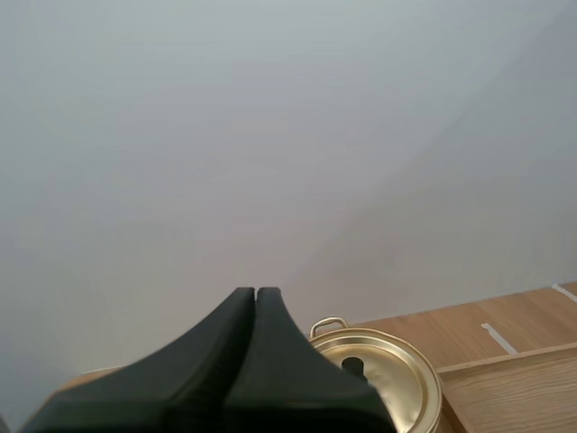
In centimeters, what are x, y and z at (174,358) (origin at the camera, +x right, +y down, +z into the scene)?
(-2.4, 2.9, 7.0)

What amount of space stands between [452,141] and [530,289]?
30.5 cm

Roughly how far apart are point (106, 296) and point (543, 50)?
0.710 m

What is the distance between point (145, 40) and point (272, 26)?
0.153 meters

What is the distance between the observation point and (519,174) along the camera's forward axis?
523 millimetres

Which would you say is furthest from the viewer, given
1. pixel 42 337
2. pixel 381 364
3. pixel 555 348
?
pixel 42 337

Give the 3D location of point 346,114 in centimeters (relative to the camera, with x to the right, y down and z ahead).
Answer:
(6.9, -13.6, 47.1)

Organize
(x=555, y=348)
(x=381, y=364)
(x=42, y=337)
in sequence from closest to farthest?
(x=381, y=364) → (x=555, y=348) → (x=42, y=337)

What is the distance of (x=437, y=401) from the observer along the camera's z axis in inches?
13.04

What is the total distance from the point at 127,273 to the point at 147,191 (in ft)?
0.428

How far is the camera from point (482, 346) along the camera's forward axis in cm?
48.8

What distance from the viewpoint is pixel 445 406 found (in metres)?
0.394

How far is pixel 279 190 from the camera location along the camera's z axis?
494 millimetres

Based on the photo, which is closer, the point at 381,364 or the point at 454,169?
the point at 381,364

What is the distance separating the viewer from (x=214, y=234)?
1.658 ft

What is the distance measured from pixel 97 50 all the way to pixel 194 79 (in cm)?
11.5

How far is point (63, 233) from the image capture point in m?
0.481

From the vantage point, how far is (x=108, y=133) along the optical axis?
445 mm

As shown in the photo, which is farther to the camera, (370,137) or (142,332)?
(142,332)

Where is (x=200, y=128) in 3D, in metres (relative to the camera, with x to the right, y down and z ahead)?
(-0.123, -0.113, 0.456)

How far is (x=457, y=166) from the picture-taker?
510 millimetres

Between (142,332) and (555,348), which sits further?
(142,332)

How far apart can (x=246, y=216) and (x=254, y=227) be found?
0.020 m
